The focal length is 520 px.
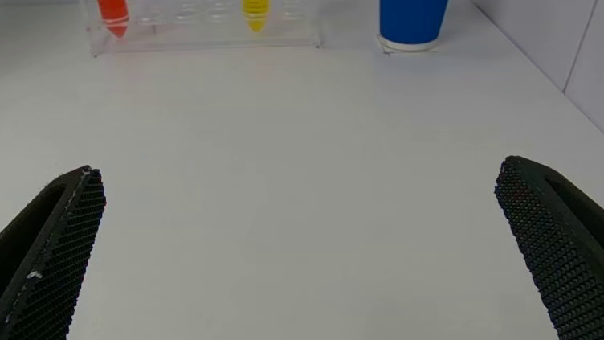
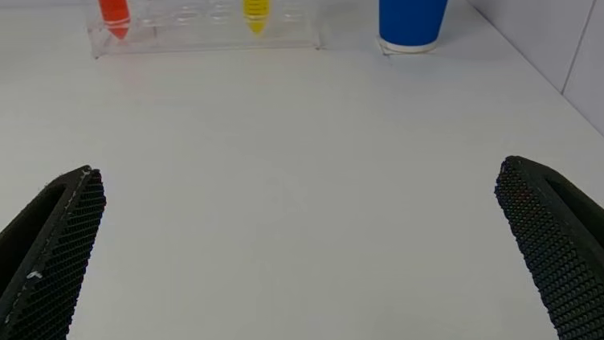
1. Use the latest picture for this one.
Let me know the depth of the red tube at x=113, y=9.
52.0 centimetres
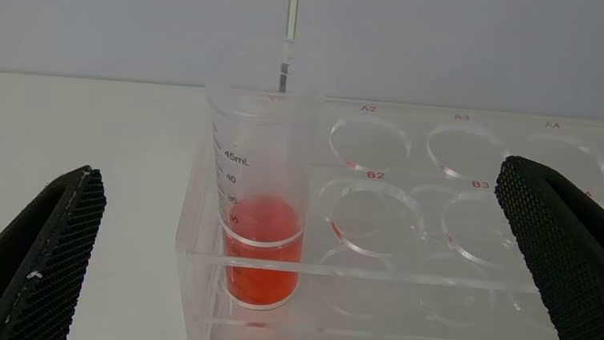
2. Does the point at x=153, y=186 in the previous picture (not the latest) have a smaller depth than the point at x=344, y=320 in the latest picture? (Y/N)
N
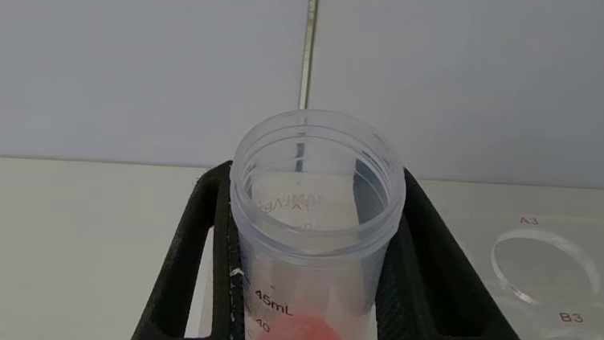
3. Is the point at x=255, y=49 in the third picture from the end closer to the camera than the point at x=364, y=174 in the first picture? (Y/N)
N
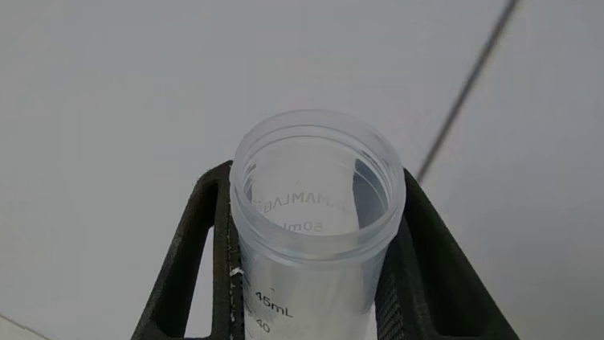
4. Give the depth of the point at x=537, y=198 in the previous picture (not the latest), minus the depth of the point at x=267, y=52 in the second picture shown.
-24.6 centimetres
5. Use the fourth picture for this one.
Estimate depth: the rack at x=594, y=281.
18.8 centimetres
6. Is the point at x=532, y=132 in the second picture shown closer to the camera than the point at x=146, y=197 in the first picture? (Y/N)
N
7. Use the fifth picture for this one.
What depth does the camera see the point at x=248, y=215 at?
13.3 centimetres
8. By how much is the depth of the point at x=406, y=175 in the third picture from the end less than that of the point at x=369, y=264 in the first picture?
6.3 centimetres
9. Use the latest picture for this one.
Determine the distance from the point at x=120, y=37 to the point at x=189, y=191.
9.8 centimetres
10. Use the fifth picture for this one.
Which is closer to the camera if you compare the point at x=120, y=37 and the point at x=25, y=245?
the point at x=120, y=37
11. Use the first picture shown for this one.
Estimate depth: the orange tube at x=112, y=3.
51.7 centimetres
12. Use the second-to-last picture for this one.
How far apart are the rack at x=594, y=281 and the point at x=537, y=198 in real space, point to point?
10.7 centimetres
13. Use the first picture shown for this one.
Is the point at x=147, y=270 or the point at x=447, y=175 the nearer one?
the point at x=147, y=270
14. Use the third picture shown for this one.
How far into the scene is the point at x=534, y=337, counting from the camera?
20.7 centimetres
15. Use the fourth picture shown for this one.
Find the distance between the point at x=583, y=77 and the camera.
25.7 centimetres
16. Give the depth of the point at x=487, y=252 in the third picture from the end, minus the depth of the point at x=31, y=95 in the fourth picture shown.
-4.5 centimetres
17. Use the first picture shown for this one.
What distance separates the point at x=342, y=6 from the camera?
64.2 centimetres
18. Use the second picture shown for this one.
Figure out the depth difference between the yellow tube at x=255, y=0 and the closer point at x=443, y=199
17.8 centimetres
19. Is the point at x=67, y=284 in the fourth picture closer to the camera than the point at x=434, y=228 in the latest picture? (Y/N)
N
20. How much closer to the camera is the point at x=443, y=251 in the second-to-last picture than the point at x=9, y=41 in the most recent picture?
20.5 centimetres
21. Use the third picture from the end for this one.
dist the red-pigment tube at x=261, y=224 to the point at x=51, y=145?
17.3 centimetres
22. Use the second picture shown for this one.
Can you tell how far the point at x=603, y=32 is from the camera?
41.5 centimetres
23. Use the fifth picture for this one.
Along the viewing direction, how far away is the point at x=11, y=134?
33.7 centimetres
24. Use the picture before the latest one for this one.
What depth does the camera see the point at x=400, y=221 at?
10.7 centimetres
